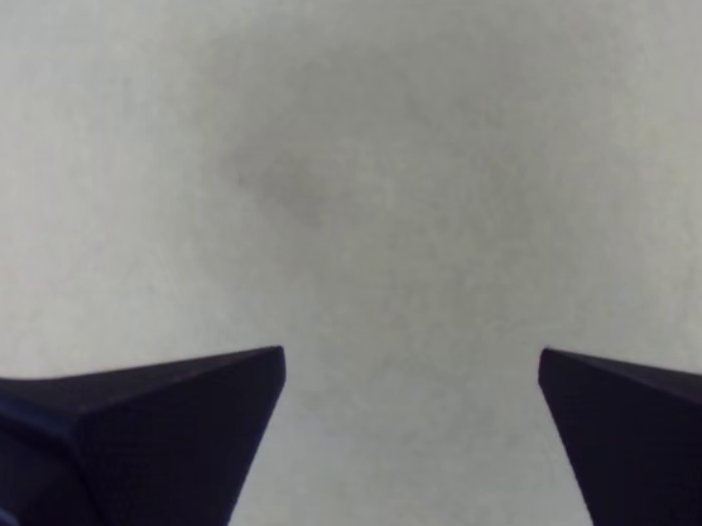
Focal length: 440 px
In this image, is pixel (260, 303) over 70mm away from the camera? yes
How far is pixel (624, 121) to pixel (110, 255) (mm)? approx 244mm
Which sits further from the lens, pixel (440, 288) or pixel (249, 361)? It would be pixel (440, 288).
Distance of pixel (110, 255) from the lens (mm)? Roughly 170mm.
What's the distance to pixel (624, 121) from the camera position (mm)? 170mm.
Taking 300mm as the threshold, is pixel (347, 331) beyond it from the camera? no
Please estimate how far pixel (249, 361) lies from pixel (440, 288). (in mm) Around 106mm, point to point.
